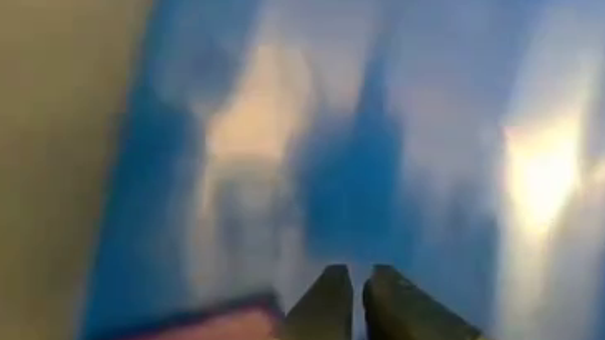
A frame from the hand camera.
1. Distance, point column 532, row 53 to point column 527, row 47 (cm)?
0.3 cm
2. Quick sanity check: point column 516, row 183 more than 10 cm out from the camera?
yes
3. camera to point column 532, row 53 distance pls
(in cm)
18.8 cm
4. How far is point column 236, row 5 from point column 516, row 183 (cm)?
11.8 cm
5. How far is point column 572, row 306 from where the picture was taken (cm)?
18.9 cm
